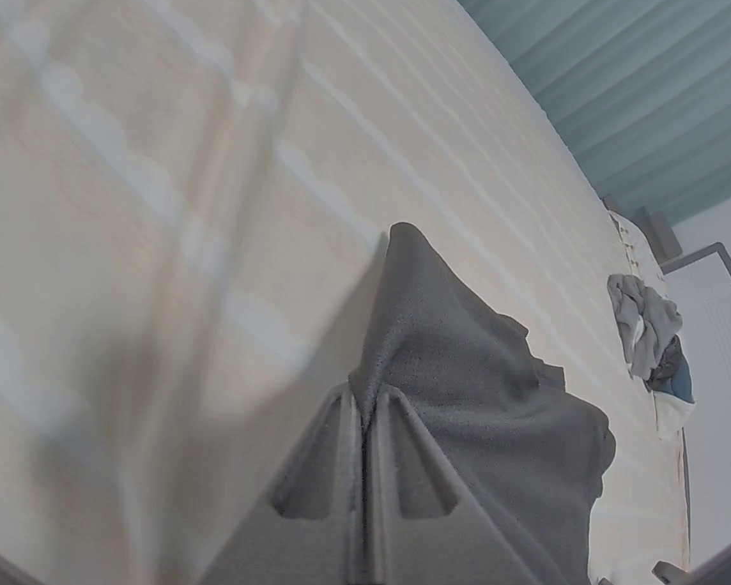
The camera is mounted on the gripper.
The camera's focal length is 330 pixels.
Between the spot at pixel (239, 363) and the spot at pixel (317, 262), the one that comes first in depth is the spot at pixel (239, 363).
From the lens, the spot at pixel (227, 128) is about 126 millimeters away.
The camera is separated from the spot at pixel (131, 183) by 95 millimeters.
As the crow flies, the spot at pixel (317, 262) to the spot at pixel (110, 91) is 112 millimeters.
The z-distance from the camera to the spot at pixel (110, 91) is 92 millimeters.
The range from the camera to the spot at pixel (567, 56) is 1022 millimeters.
